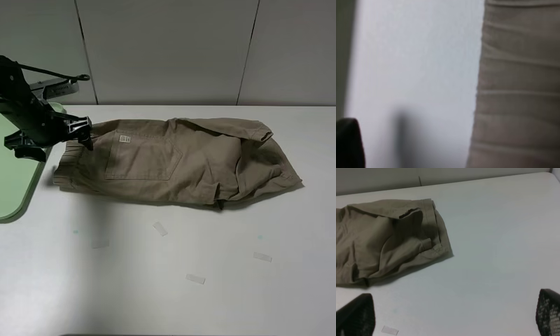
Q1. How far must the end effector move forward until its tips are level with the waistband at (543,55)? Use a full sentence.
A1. Counting only the direction the gripper points, the waistband at (543,55) is ahead of the jaw tips by 12 millimetres.

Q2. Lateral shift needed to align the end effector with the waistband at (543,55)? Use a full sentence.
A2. The left/right displacement of the waistband at (543,55) relative to the tool tip is 12 millimetres to the right.

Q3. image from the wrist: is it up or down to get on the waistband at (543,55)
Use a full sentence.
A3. Seen from the hand camera, aiming at the waistband at (543,55) calls for a shift up.

